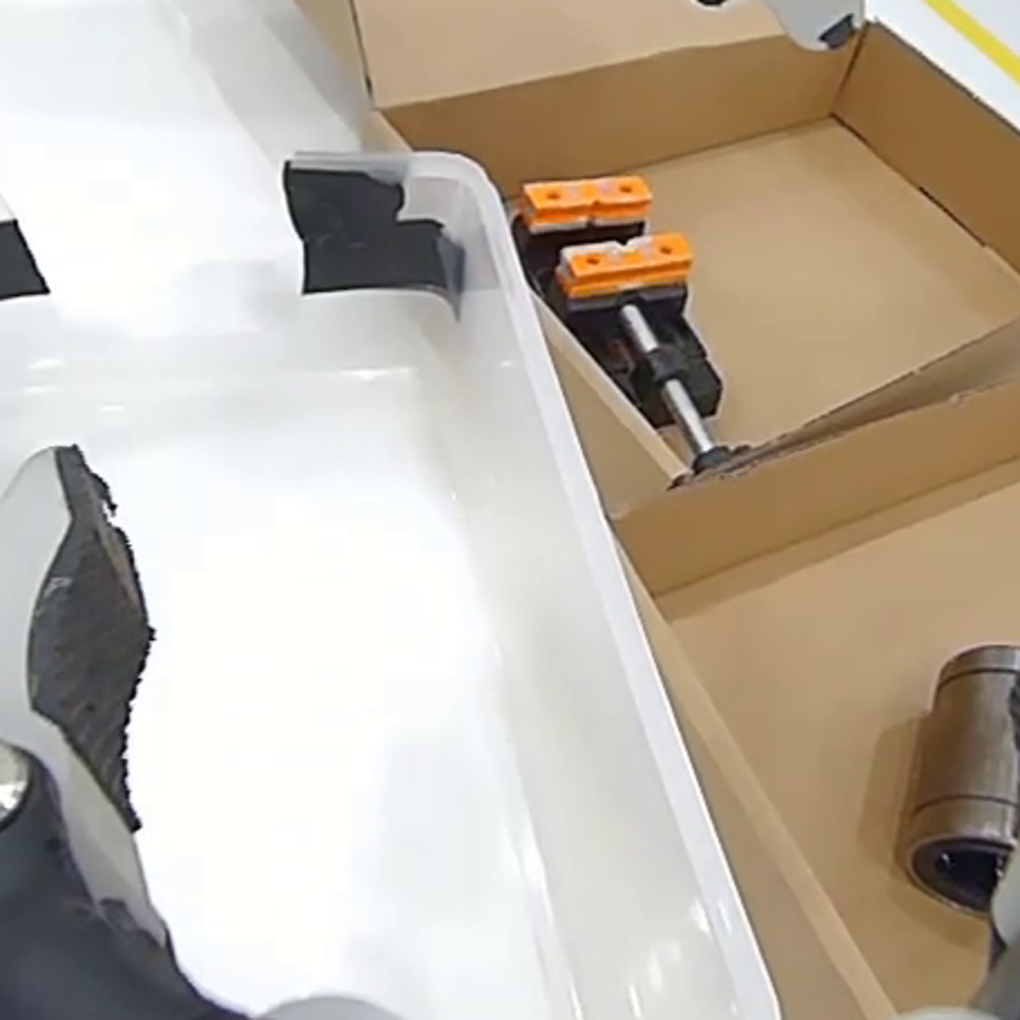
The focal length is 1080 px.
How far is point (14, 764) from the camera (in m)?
0.08
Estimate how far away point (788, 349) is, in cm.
50.0
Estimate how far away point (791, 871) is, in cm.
26.8
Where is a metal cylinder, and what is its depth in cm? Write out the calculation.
Location: (967, 775)
Edge pixels: (945, 899), (993, 645)
Size in pixels = sqrt((993 - 945)**2 + (899 - 645)**2) = 258 px
True size ~ 8.0 cm
Distance from the camera = focal length * true size / size in pixels = 1080 * 8.0 / 258 = 33.5 cm
